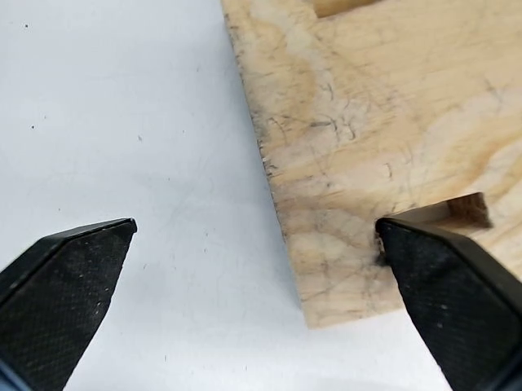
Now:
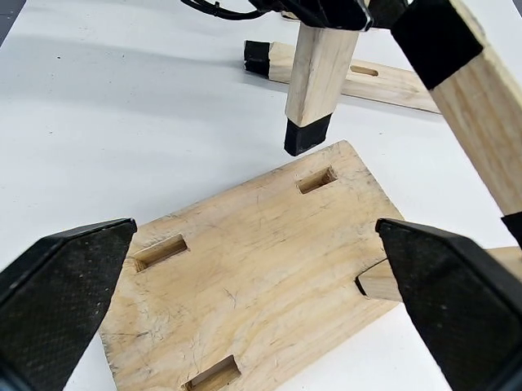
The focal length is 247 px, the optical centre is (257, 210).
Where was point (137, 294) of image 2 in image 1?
[317, 56]
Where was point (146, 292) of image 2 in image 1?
[332, 54]
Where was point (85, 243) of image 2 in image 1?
on the gripper
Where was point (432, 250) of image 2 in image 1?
on the gripper
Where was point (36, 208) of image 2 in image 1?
out of view
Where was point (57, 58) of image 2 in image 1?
out of view
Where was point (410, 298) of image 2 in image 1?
on the gripper
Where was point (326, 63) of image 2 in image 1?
out of view
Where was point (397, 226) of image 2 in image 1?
on the gripper
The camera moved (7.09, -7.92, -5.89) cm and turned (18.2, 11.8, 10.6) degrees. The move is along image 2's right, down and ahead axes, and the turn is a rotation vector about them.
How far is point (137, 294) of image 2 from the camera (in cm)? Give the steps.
In image 1: (317, 56)
Lens distortion: small
With the camera's turn undone = (317, 56) rotated by (-18.2, -11.8, -10.6) degrees = (242, 148)
Parallax in y = 148 − 294 = -146 px
Pixels from centre = 148 − 210 = -62 px
Depth = (focal length × move down − pixels from centre × move ahead) ÷ parallax = (247 × (-7.92) − (-62) × (-5.89)) ÷ (-146) = (-1956.24 − 365.18) ÷ (-146) = -2321.42 ÷ (-146) = 15.9 cm
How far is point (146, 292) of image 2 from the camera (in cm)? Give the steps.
In image 1: (332, 54)
Lens distortion: small
With the camera's turn undone = (332, 54) rotated by (-18.2, -11.8, -10.6) degrees = (254, 146)
Parallax in y = 146 − 292 = -146 px
Pixels from centre = 146 − 210 = -64 px
Depth = (focal length × move down − pixels from centre × move ahead) ÷ parallax = (247 × (-7.92) − (-64) × (-5.89)) ÷ (-146) = (-1956.24 − 376.96) ÷ (-146) = -2333.2 ÷ (-146) = 16.0 cm
